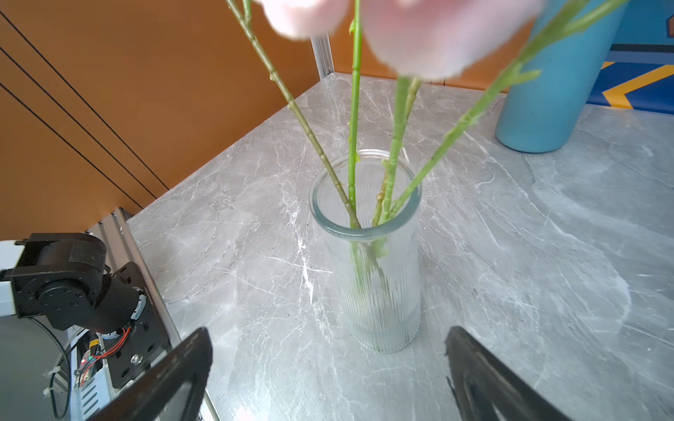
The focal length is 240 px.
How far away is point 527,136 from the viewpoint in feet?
1.21

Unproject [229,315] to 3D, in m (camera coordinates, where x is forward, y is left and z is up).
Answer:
(0.329, 0.138, -0.147)

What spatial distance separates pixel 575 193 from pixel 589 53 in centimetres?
16.4

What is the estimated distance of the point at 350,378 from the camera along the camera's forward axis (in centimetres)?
25.3

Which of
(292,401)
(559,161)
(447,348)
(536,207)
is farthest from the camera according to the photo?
(559,161)

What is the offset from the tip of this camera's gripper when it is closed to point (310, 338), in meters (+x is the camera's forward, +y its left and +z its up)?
(0.193, 0.021, -0.103)

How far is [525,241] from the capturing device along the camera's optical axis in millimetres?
300

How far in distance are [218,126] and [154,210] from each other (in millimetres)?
264

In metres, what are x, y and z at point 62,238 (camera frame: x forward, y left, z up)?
(0.288, 0.324, -0.041)

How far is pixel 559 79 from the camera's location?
0.31 meters

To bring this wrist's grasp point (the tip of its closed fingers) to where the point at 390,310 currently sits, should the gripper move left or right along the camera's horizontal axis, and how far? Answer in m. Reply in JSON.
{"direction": "right", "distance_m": 0.050}

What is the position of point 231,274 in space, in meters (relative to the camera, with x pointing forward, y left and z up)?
(0.372, 0.153, -0.105)

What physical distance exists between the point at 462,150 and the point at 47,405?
2.314ft

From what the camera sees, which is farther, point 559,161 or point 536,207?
point 559,161

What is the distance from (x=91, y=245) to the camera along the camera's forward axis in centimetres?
30.1

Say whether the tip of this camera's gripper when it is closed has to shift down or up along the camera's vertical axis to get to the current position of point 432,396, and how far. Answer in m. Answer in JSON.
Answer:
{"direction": "down", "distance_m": 0.124}

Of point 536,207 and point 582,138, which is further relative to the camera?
point 582,138

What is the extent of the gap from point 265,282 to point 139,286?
22.5 cm

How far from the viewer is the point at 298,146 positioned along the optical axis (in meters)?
0.56

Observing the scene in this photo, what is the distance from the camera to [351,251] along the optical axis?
13.6 centimetres

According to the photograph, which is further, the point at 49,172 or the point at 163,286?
the point at 49,172

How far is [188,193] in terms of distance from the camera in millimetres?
543

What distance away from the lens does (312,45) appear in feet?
2.58

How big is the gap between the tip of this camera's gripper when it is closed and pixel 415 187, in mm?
85

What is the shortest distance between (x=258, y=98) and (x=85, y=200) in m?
0.48

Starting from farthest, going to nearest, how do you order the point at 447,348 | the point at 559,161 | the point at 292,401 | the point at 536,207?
the point at 559,161, the point at 536,207, the point at 292,401, the point at 447,348

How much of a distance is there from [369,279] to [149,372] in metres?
0.12
